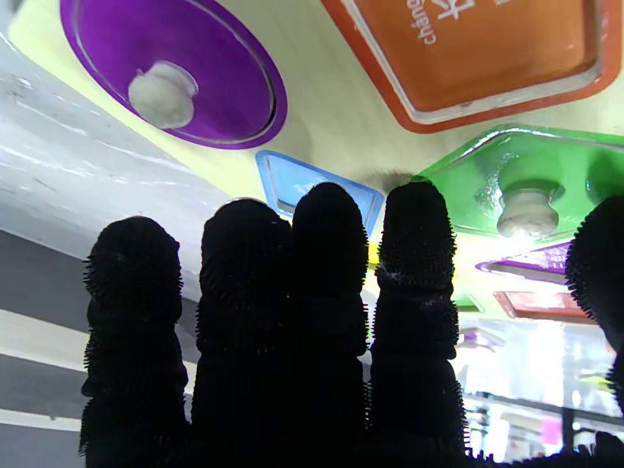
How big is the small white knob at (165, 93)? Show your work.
Physical size ≈ 1.4 cm
Edge pixels: (147, 121), (183, 69)
Apparent size = √((183 − 147)² + (121 − 69)²) = 63 px
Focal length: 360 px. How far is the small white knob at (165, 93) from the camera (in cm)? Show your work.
Depth = focal length × physical size / apparent size = 360 × 1.4 / 63 = 8.0 cm
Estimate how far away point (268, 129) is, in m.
0.095
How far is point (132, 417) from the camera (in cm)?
8.4
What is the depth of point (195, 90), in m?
0.083
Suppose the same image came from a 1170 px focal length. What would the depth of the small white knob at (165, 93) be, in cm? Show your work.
Depth = focal length × physical size / apparent size = 1170 × 1.4 / 63 = 26.0 cm
